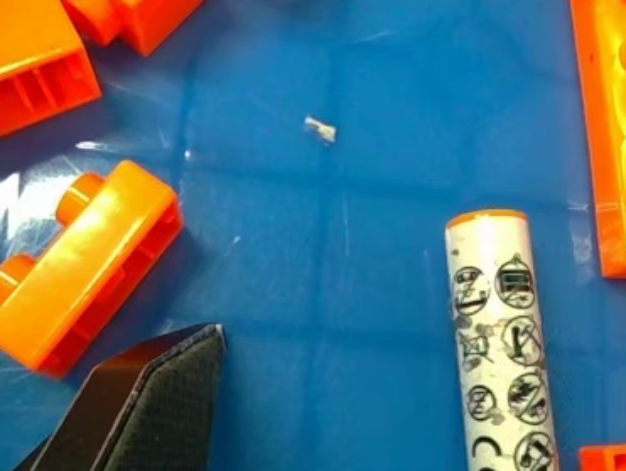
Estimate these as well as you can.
Tell me if the surface at (387, 465) is beyond 4.1 centimeters from the camera.
A. No
B. Yes
-> B
Depth to the surface at (572, 453), please.
A. 6 centimeters
B. 11 centimeters
C. 3 centimeters
D. 20 centimeters
-> B
how far away is the surface at (414, 292) from the camera in this shot
A. 19 centimeters
B. 11 centimeters
C. 7 centimeters
-> B
Would you say the surface at (577, 387) sits under 5 centimeters away from the camera?
A. Yes
B. No
-> B
Checking: how far is the surface at (490, 167) from my camera right now?
A. 12 centimeters
B. 22 centimeters
C. 38 centimeters
-> A
Which is closest to the camera between the surface at (490, 294) and the surface at (365, 64)?
A. the surface at (490, 294)
B. the surface at (365, 64)
-> A
